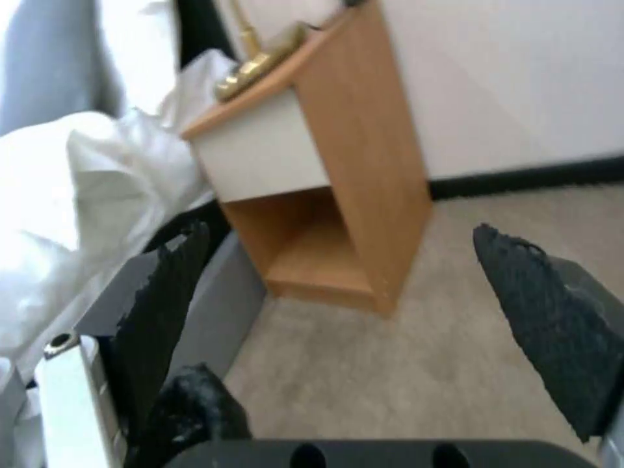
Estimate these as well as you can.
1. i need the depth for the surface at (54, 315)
about 597 mm
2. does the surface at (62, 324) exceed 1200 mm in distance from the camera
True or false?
false
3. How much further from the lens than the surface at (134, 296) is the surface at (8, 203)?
about 468 mm
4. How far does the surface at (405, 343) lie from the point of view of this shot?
about 629 mm
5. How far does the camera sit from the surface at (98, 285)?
about 648 mm
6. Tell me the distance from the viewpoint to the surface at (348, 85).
about 601 mm
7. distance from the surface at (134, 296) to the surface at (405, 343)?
about 614 mm
